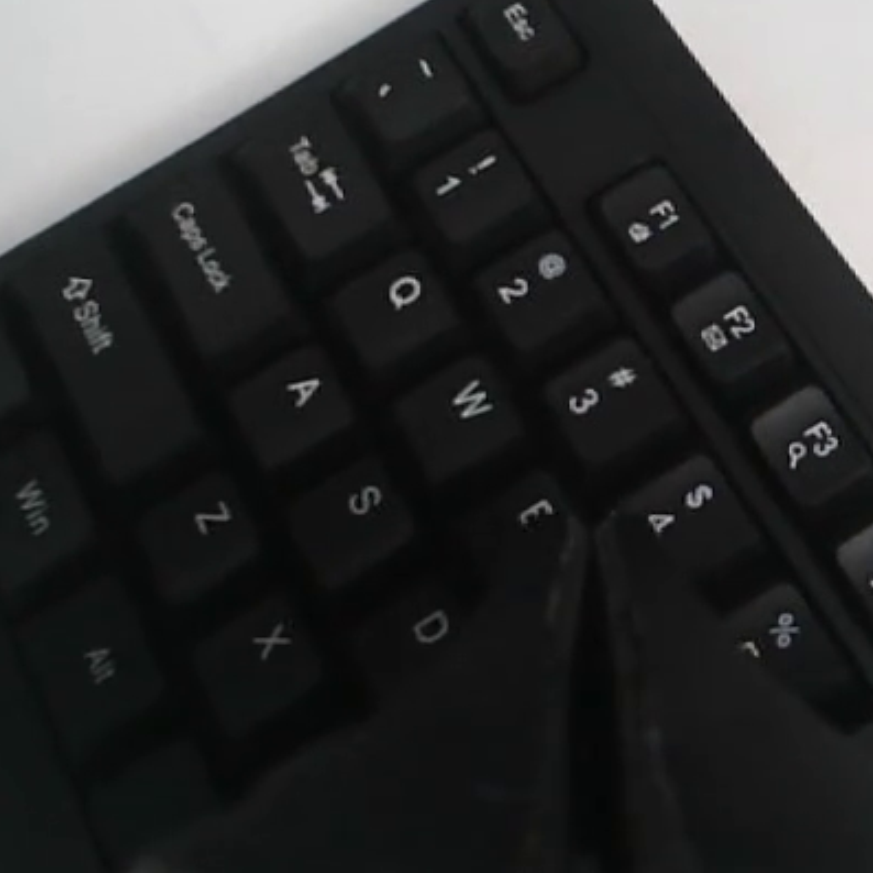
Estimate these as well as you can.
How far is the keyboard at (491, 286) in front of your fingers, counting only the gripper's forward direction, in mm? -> 43 millimeters
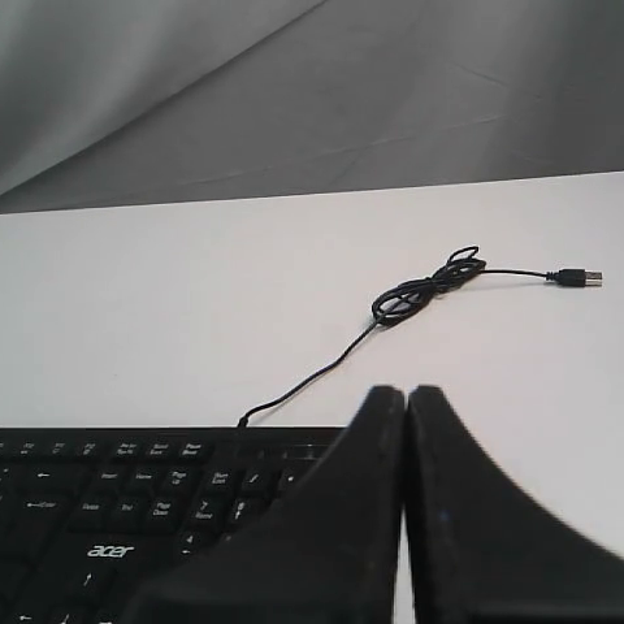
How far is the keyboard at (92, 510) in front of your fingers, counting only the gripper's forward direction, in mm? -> 168 millimeters
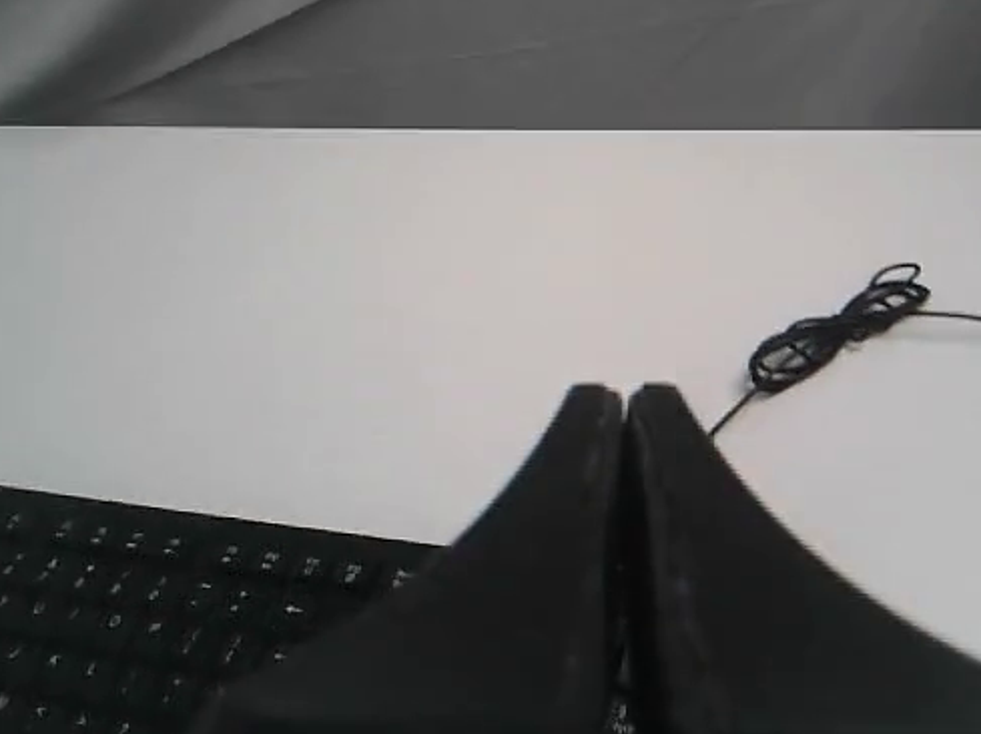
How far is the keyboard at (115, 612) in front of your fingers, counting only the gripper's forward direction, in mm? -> 215 millimeters
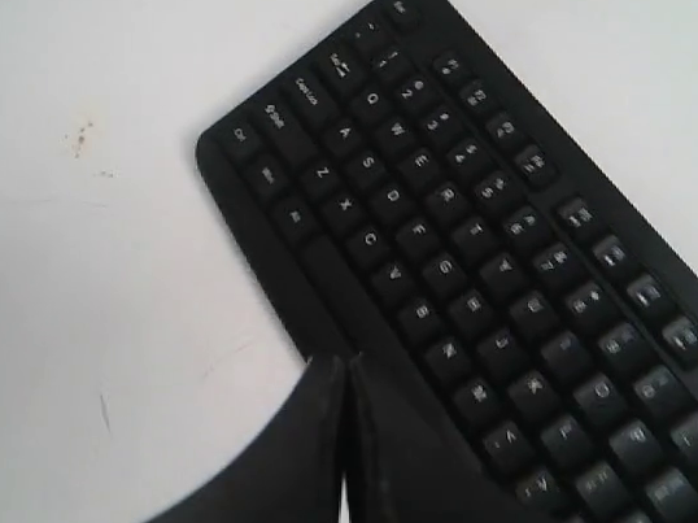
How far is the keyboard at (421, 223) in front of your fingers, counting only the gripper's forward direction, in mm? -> 153 millimeters
